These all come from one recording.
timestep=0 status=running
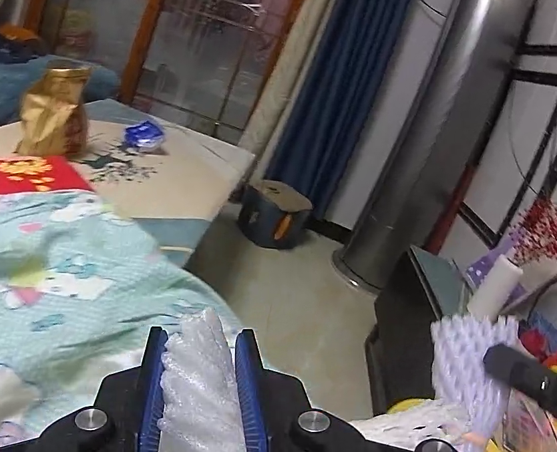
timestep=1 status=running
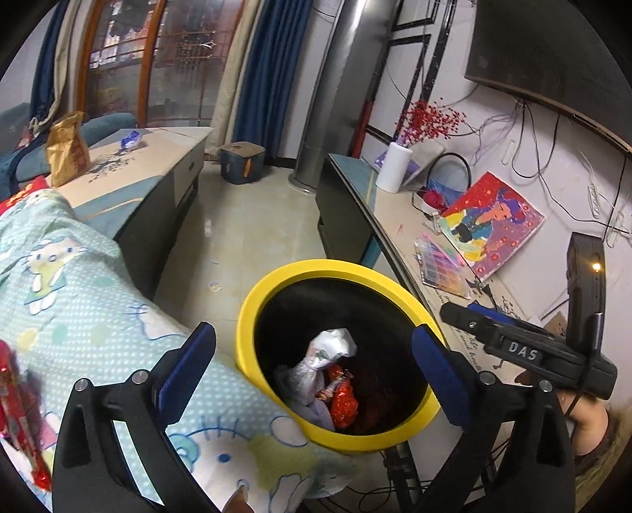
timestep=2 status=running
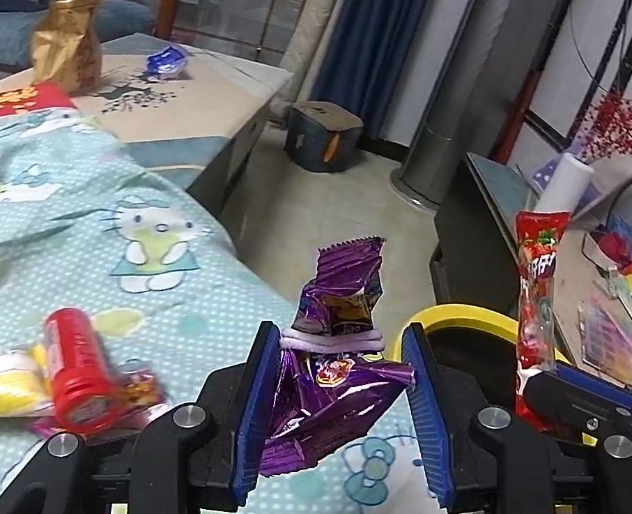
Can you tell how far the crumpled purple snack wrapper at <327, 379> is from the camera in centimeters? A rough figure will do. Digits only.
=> 11
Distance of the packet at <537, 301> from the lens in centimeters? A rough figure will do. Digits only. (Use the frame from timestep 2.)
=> 18
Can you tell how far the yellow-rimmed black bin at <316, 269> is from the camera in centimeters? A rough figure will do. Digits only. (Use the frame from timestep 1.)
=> 35
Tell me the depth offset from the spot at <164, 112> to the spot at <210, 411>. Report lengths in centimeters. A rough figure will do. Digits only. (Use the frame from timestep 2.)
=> -84
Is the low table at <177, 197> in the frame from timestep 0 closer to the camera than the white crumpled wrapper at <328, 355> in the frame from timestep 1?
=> no
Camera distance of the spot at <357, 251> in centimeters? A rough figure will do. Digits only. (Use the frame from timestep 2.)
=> 11
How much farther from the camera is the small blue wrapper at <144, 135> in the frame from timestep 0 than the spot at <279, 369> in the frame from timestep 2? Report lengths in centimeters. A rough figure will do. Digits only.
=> 111
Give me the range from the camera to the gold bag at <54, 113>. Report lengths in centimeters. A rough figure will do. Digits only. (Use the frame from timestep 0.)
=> 85
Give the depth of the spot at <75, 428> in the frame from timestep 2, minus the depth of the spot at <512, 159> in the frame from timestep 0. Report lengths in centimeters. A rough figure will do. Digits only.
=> -144
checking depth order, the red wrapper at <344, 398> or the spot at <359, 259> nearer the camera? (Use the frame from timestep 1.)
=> red wrapper at <344, 398>
